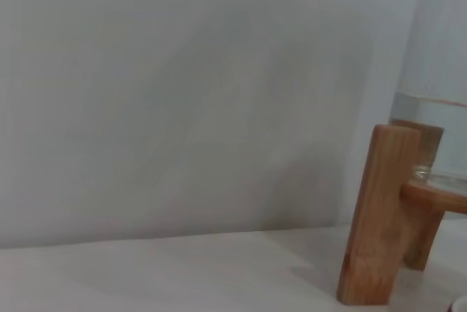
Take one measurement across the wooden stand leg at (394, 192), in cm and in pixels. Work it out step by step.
Physical size ~ 14.0 cm
Edge pixels: (369, 304), (409, 129)
Apparent size = sqrt((409 - 369)**2 + (304 - 129)**2) = 180 px
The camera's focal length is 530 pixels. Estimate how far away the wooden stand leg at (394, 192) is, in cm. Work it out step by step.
Depth = focal length * physical size / apparent size = 530 * 14.0 / 180 = 41.2 cm
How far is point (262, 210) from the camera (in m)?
0.57
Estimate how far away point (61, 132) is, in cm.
43.9
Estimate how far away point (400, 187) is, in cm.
40.1
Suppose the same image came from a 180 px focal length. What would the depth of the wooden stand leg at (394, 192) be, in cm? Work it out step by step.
Depth = focal length * physical size / apparent size = 180 * 14.0 / 180 = 14.0 cm
